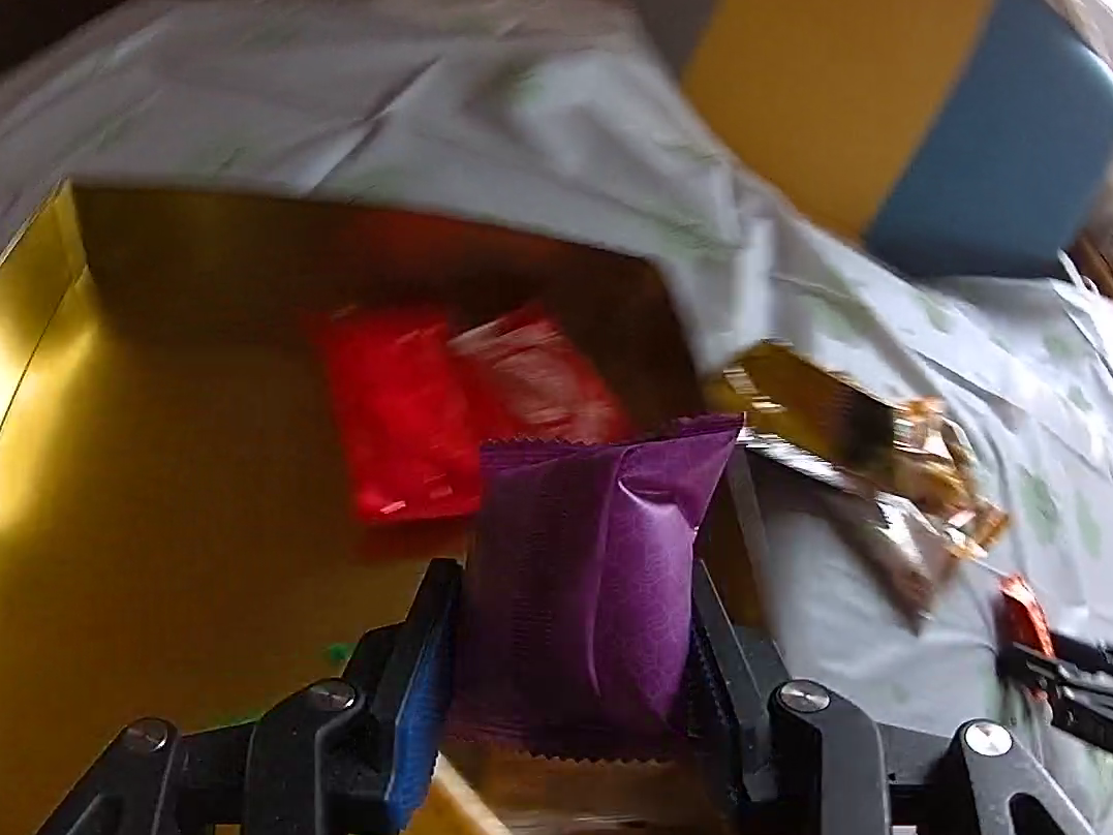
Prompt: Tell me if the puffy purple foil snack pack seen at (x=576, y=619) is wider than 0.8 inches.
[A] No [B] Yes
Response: B

